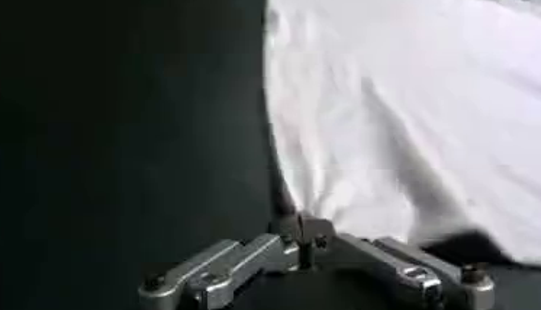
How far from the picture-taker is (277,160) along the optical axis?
0.274m

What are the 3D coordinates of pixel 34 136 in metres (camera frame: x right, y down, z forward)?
(-0.121, -0.009, 0.245)

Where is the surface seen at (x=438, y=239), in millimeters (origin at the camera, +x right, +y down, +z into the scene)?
(86, 43, 249)

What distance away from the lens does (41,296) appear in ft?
0.616

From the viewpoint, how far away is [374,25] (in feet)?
1.451

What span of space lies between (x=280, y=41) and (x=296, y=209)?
182 mm

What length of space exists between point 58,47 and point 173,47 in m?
0.076

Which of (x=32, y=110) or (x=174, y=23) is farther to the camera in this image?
(x=174, y=23)

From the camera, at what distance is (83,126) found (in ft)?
0.854

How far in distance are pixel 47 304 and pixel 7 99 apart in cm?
12.9

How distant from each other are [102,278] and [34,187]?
2.32 inches

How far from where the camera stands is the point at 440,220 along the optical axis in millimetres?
256

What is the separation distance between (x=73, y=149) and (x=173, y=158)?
5.1 cm

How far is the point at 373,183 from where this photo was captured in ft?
0.903

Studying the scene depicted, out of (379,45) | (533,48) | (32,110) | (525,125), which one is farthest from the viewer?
(533,48)

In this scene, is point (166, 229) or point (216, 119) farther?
point (216, 119)

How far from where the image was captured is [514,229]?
269mm

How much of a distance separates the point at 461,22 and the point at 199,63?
1.021ft

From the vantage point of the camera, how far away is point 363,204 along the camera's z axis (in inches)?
10.24

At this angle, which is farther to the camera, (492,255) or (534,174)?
(534,174)

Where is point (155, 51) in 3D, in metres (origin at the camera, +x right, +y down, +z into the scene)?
(-0.080, -0.073, 0.332)

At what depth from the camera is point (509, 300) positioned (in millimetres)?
233

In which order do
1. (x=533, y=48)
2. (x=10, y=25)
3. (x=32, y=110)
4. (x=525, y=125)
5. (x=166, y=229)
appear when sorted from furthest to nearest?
(x=533, y=48), (x=525, y=125), (x=10, y=25), (x=32, y=110), (x=166, y=229)
